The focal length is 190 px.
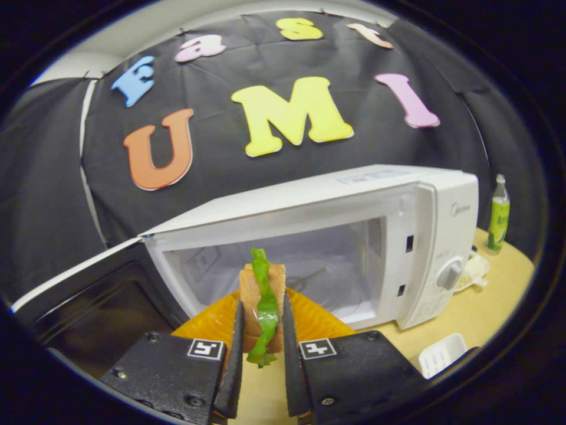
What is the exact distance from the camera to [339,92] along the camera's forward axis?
0.510 metres

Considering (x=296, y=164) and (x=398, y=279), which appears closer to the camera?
(x=398, y=279)

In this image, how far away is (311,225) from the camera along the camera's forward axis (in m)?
0.175

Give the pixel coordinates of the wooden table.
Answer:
[490, 307]

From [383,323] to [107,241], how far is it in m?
0.904

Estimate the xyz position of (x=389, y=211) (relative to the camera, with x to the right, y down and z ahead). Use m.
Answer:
(0.109, -0.002, 0.169)

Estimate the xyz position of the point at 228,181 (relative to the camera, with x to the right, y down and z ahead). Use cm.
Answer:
(-17.3, -11.4, 57.6)

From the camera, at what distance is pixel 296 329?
0.283 feet

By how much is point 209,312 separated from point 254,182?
0.515 meters

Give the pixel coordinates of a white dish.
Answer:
(473,270)

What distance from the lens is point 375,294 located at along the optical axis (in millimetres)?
231

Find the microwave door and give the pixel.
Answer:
(79, 296)

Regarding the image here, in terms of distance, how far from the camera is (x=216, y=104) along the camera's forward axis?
0.523 meters

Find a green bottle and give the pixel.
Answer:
(498,214)

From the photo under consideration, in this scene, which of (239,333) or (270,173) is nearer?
(239,333)

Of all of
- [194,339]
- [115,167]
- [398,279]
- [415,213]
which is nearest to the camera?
[194,339]

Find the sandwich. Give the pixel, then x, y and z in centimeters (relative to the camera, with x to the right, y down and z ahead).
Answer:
(262, 307), at (-1.1, 6.8, 10.4)

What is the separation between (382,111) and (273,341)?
0.736 metres

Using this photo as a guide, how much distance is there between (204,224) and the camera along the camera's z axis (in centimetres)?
18.1

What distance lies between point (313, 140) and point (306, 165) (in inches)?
3.76

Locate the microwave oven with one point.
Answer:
(349, 235)

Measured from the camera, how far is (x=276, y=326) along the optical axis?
0.315ft

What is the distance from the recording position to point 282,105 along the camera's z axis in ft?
1.747
